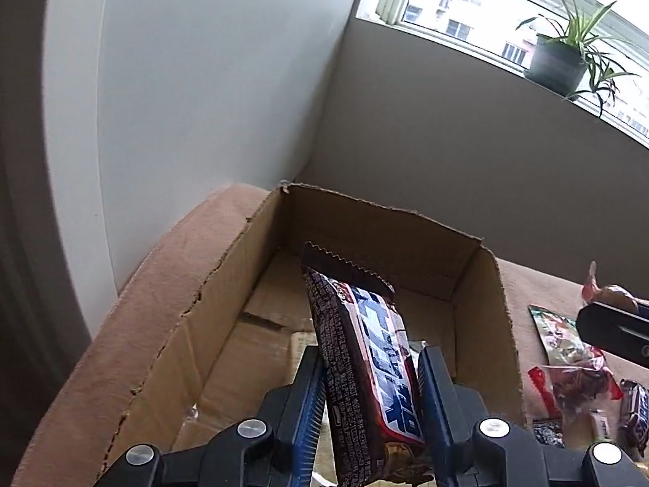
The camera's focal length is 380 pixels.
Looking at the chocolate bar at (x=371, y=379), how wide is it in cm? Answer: 2.5 cm
